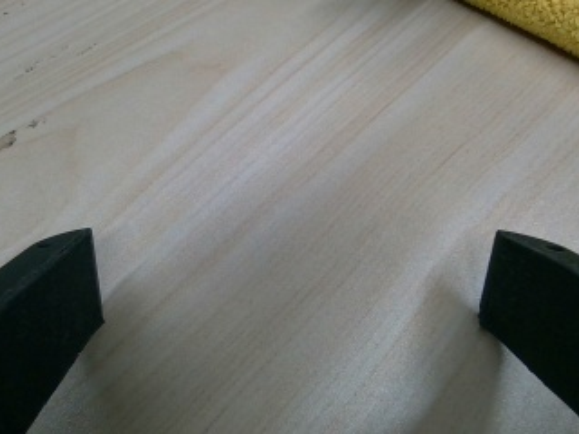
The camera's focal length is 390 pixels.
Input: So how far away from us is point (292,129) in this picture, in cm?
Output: 12 cm.
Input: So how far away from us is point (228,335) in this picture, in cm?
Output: 9 cm.
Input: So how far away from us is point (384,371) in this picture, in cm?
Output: 9 cm.
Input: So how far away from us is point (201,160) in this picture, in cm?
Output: 12 cm.
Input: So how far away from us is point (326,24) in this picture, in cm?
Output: 15 cm.
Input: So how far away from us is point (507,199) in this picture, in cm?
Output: 12 cm.
